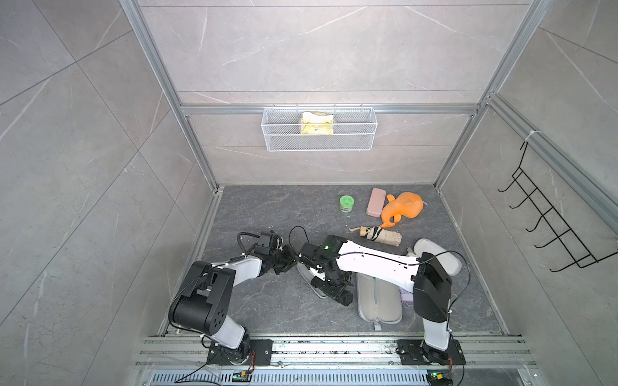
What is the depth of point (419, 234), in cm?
104.3
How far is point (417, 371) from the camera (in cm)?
72.4
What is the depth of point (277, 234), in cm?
78.8
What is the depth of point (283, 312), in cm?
83.6
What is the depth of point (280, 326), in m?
0.809
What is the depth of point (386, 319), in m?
0.814
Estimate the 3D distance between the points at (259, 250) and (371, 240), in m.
0.482
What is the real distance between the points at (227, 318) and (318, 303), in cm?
37.8
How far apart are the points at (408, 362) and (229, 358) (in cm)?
54.7
